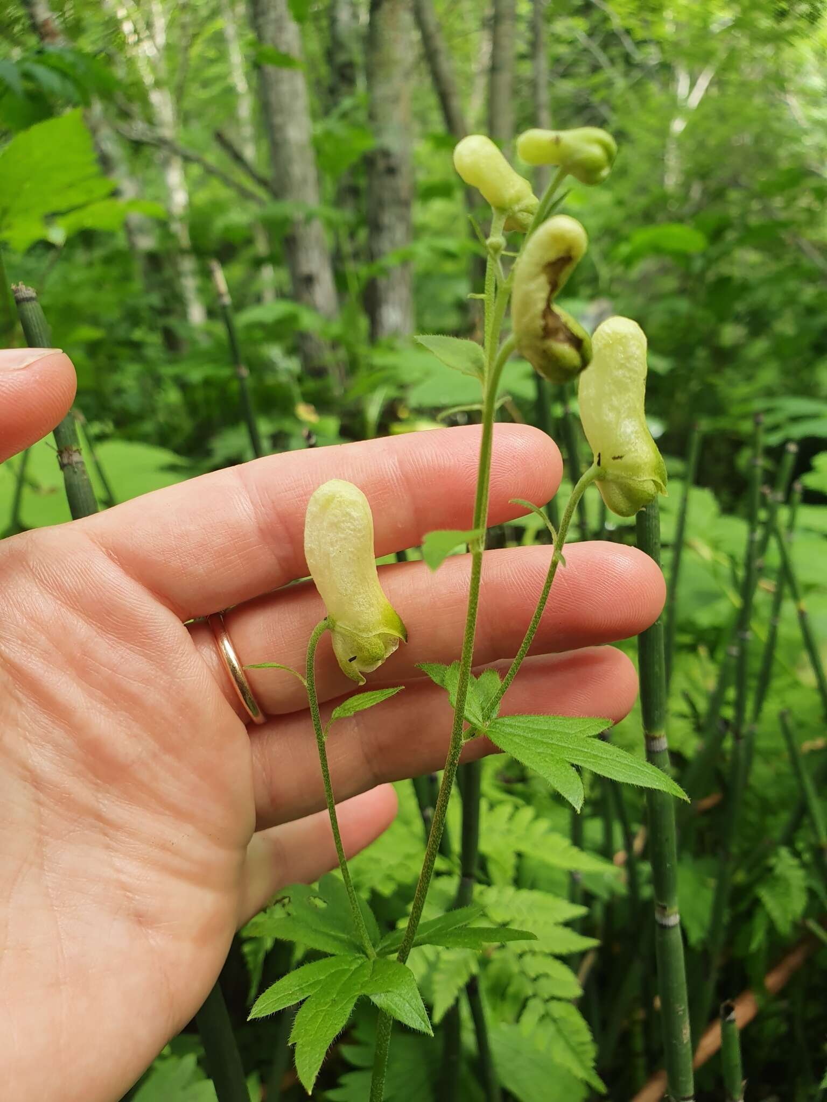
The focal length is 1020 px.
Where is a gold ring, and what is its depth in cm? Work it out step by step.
Location: (235, 668)
Edge pixels: (212, 613), (258, 722)
Size in the image = √((258 - 212)² + (722 - 613)²) = 118 px
Actual size ≈ 2.1 cm
Depth = focal length · actual size / size in the image = 1020 · 2.1 / 118 = 18.2 cm
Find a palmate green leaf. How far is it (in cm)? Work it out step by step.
Location: (576, 748)
Edge pixels: (492, 724), (681, 788)
Size in the image = √((681 - 492)² + (788 - 724)²) = 200 px
Actual size ≈ 2.7 cm
Depth = focal length · actual size / size in the image = 1020 · 2.7 / 200 = 13.8 cm
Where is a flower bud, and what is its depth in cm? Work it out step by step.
Location: (620, 419)
Edge pixels: (611, 317), (631, 516)
Size in the image = √((631 - 611)² + (516 - 317)²) = 200 px
Actual size ≈ 2.7 cm
Depth = focal length · actual size / size in the image = 1020 · 2.7 / 200 = 13.8 cm
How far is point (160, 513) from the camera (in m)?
0.178
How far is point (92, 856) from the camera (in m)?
0.167
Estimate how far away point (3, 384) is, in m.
0.154
